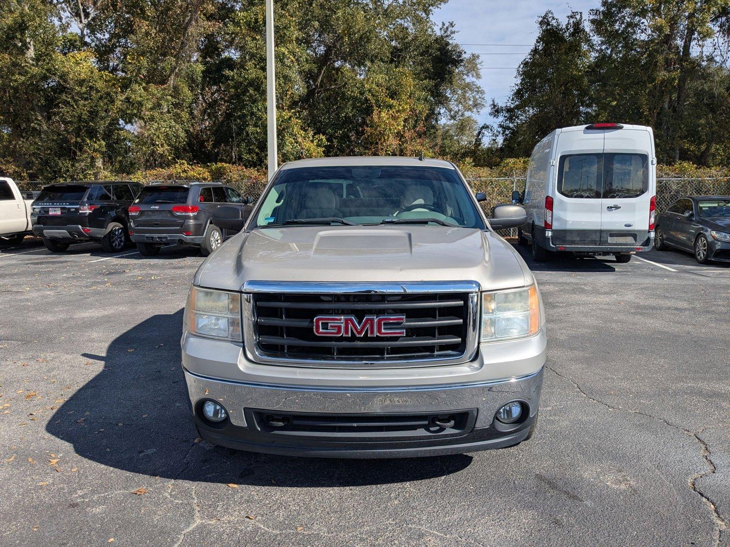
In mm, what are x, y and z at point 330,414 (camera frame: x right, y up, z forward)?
(-174, -704, 2938)

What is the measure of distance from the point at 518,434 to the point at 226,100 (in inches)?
1009

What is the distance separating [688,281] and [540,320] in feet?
28.1

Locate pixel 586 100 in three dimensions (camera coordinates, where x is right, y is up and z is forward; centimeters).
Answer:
(1158, 903, 3073)

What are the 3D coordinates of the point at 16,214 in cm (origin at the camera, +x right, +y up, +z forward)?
(-898, 153, 1515)

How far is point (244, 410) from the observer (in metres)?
3.02

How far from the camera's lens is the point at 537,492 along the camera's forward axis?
324 cm

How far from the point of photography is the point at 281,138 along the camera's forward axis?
23.2 m

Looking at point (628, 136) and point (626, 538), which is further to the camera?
point (628, 136)

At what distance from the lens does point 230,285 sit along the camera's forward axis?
314 cm

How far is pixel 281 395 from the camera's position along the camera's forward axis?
294cm

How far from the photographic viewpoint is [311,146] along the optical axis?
78.4ft

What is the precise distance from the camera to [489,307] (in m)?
3.09

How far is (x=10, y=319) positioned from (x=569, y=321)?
7094 mm

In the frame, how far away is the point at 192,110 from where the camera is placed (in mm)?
25859

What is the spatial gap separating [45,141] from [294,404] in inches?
802

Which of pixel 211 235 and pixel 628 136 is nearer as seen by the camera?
pixel 628 136

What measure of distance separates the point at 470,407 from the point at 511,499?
63cm

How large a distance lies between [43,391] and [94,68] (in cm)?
1807

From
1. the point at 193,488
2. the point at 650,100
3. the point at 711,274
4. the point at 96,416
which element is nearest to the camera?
the point at 193,488

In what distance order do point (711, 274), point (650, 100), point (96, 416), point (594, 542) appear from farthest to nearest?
point (650, 100)
point (711, 274)
point (96, 416)
point (594, 542)

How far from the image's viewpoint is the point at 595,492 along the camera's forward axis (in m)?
3.24
